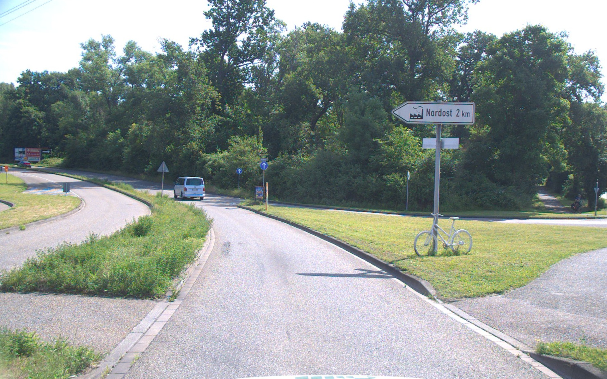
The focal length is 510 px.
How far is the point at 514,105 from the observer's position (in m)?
44.5

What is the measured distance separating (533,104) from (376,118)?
45.2 feet

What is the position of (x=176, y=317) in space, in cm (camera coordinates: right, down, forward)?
(-170, 162, 660)

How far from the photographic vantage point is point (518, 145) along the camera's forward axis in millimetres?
43504

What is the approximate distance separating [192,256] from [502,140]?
43.9 metres

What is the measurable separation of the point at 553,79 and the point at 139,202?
117ft

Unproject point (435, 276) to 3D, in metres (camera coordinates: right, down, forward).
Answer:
(2.34, 1.58, 9.41)

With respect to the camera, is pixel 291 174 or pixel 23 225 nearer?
pixel 23 225

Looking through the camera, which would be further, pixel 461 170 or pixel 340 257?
pixel 461 170

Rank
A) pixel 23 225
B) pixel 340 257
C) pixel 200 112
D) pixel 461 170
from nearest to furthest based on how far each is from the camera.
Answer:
pixel 340 257
pixel 23 225
pixel 461 170
pixel 200 112

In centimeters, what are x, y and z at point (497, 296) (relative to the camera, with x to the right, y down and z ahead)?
(292, 162, 790)

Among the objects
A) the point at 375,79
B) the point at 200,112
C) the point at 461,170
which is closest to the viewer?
the point at 461,170

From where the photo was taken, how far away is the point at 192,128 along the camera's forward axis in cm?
6714

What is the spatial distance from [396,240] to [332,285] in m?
8.02

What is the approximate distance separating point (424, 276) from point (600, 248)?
886 cm

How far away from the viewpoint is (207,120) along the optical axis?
73.8 metres

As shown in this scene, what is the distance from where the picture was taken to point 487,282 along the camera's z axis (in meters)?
8.97

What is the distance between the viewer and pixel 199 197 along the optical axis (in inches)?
1719

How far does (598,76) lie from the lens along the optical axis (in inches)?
2045

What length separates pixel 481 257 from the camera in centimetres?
1215

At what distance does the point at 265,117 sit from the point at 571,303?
63.2 meters

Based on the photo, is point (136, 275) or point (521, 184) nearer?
point (136, 275)

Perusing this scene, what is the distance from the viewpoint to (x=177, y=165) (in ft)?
221
